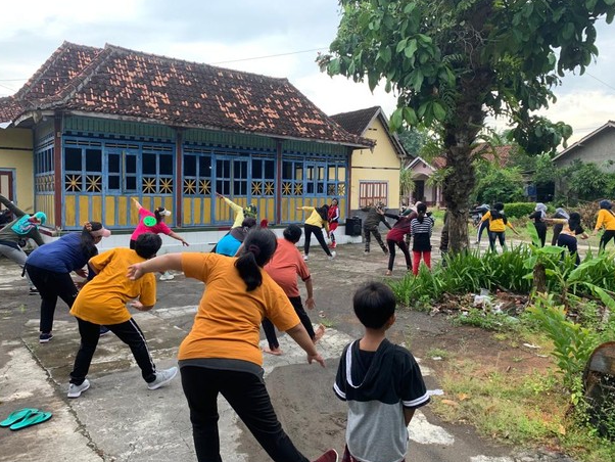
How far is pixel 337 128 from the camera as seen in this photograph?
52.1 feet

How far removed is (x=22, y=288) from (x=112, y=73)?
249 inches

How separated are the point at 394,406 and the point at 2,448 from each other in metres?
2.71

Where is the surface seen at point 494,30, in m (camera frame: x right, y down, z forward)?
(2.60, -2.79, 6.63)

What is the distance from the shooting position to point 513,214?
2489cm

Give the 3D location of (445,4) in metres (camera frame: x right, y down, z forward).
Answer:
(2.00, -3.28, 6.90)

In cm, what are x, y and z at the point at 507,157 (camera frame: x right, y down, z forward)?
(1246, -456, 2988)

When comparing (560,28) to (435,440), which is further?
(560,28)

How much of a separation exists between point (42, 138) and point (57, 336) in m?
8.58

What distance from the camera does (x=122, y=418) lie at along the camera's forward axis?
3602 mm

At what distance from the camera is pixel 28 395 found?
13.1ft

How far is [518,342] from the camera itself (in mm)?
5465

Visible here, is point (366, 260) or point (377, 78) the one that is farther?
point (366, 260)

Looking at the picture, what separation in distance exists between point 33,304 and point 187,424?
16.3 ft

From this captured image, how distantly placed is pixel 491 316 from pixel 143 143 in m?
9.22

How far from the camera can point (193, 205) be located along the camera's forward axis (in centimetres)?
1282

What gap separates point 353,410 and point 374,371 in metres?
0.26

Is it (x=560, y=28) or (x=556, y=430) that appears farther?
(x=560, y=28)

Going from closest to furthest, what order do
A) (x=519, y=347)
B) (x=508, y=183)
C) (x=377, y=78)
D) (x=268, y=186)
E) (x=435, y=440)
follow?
(x=435, y=440) → (x=519, y=347) → (x=377, y=78) → (x=268, y=186) → (x=508, y=183)

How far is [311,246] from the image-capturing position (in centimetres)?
1513

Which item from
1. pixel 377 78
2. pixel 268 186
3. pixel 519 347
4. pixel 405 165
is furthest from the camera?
pixel 405 165

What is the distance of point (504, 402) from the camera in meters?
3.92

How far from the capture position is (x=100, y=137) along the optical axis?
1122 cm
